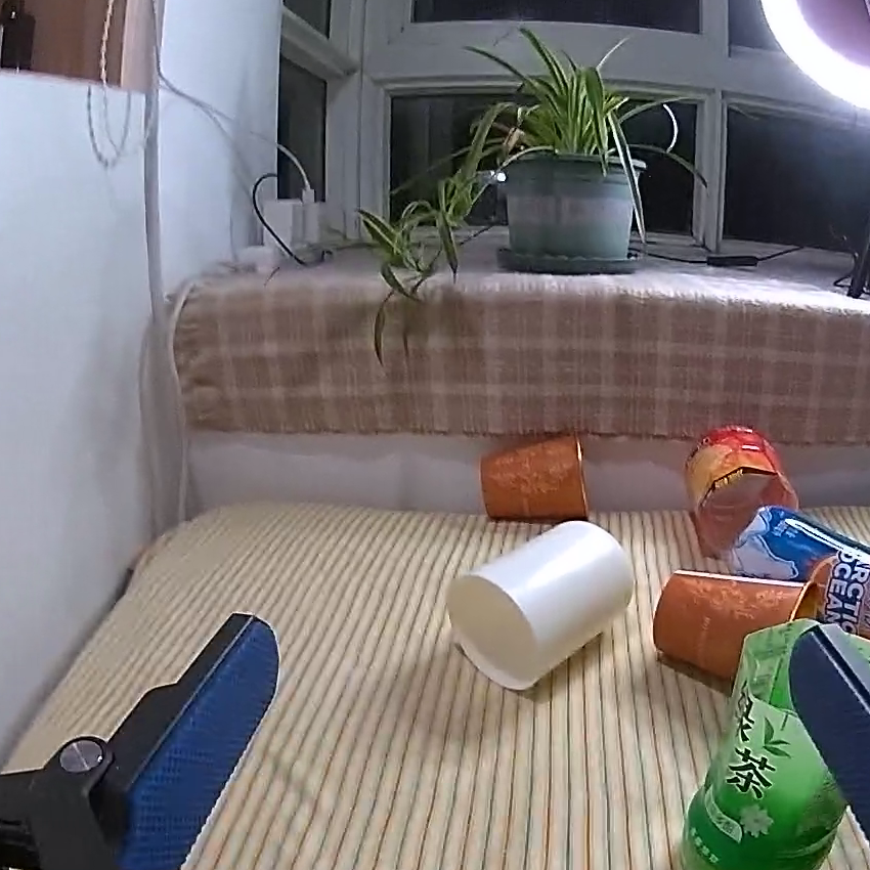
Q1. If you measured from the camera, would the green cup at pixel <767, 810> or the striped cloth at pixel <499, 352> be closer?
A1. The green cup

Q2. How wide is the copper cup at pixel <533, 481> where the fingers would close on it? I need it in mm.
A2. 84 millimetres

Q3. ok so the white cup at pixel <538, 602> and the copper cup at pixel <533, 481>, which one is further away from the camera in this shot
A3. The copper cup

Q4. Is the white cup at pixel <538, 602> more than 140 millimetres wide, edge to edge?
A4. No

Q5. how long is the white cup at pixel <538, 602> actually, not in the image
I need it in mm.
A5. 111 millimetres

